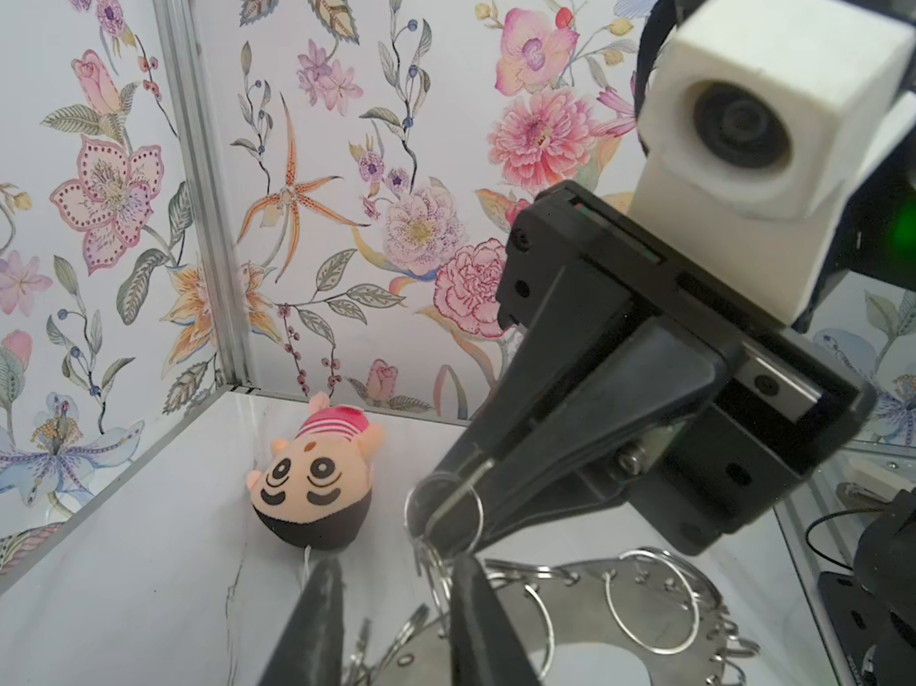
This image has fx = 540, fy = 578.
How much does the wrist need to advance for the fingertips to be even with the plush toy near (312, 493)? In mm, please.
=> ~306 millimeters
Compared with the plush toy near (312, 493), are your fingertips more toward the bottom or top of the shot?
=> bottom
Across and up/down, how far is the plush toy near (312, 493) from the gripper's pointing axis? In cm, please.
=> left: 7.4 centimeters, down: 30.1 centimeters
